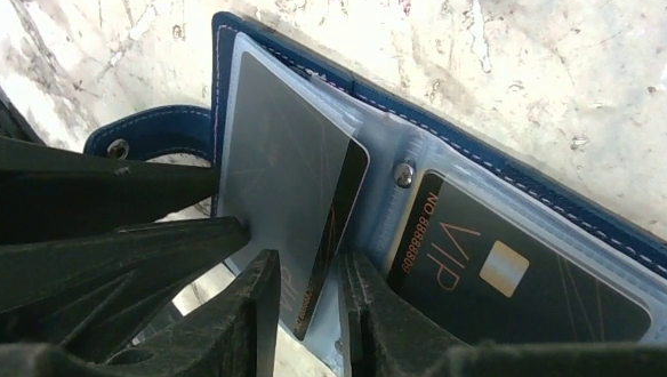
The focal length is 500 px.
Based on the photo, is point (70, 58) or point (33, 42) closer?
point (70, 58)

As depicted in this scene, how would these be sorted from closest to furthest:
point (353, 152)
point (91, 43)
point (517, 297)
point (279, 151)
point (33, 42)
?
point (517, 297)
point (353, 152)
point (279, 151)
point (91, 43)
point (33, 42)

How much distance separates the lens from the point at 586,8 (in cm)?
9.2

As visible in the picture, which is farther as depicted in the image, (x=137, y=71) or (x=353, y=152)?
(x=137, y=71)

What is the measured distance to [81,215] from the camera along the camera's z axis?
16.1cm

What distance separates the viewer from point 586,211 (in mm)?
99

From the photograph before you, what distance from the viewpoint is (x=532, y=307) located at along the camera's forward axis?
0.354ft

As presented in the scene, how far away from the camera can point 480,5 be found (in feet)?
0.346

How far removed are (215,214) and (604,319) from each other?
13.7 centimetres

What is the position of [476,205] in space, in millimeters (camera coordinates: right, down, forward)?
(32, 4, 112)

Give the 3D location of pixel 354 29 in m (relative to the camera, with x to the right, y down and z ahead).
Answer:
(0.005, -0.042, 0.130)

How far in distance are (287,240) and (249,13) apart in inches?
2.88

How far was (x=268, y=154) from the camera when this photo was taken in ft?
0.509

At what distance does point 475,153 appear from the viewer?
112mm

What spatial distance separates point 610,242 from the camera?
3.78 inches

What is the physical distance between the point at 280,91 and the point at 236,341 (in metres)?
0.081

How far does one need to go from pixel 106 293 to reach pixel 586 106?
0.139m

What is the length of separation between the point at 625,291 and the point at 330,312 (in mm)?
88

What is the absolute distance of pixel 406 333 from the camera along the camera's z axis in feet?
0.272

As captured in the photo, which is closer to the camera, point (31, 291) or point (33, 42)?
point (31, 291)

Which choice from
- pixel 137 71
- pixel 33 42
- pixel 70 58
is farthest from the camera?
pixel 33 42

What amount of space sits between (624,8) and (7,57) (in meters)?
0.388

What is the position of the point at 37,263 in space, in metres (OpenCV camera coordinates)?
(-0.077, 0.020, 0.128)
